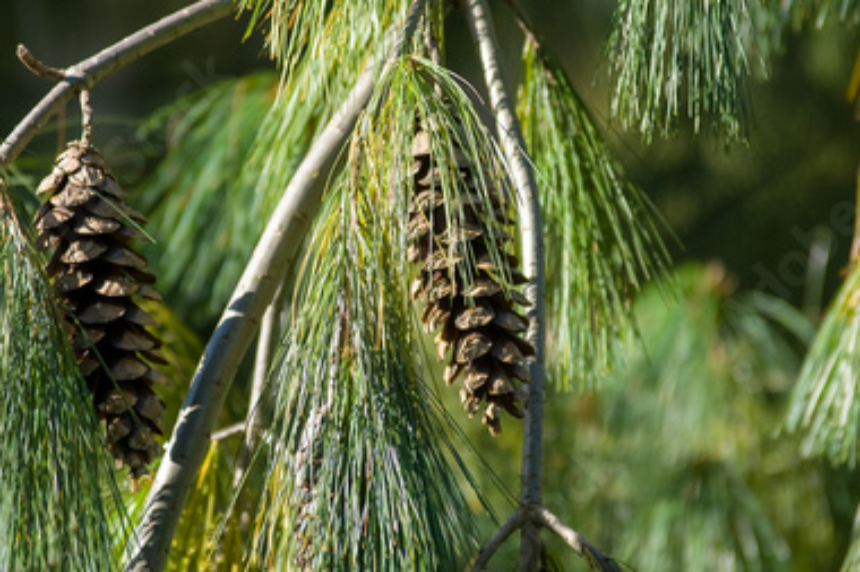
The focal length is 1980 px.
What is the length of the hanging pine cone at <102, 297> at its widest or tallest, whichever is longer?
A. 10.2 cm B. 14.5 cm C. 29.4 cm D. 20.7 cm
B.
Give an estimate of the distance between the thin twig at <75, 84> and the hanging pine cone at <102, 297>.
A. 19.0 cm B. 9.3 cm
B.
